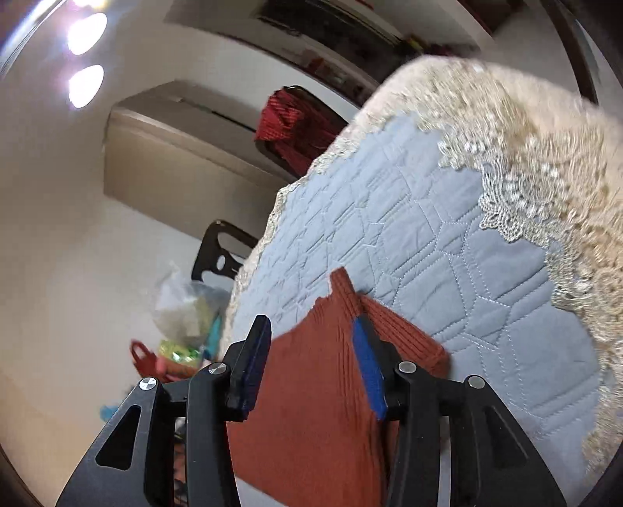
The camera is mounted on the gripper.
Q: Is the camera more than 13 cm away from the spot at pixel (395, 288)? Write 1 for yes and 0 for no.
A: 1
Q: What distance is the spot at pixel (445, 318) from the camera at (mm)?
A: Roughly 119 mm.
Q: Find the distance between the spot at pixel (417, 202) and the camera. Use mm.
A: Roughly 174 mm from the viewpoint.
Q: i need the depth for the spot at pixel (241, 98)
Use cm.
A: It's 145.3 cm away.
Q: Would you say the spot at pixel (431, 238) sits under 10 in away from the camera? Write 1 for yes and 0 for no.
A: 1
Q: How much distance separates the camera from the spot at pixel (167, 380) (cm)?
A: It's roughly 75.6 cm from the lens.
